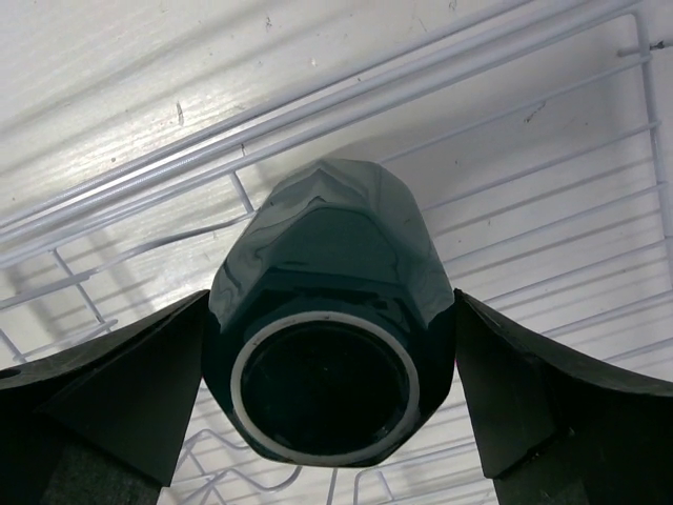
Find which of the spot at pixel (219, 52) and the spot at pixel (335, 286) lies farther from the camera. Answer: The spot at pixel (219, 52), it's more distant.
Tell me: the spot at pixel (468, 277) or the spot at pixel (357, 109), which is nearer the camera? Answer: The spot at pixel (357, 109) is closer to the camera.
Which sits closer to the camera, the spot at pixel (455, 233) or the spot at pixel (470, 37), in this frame? Answer: Pretty sure it's the spot at pixel (470, 37).
What's the distance from my viewpoint to the spot at pixel (549, 436)? Answer: 0.075 meters, roughly.
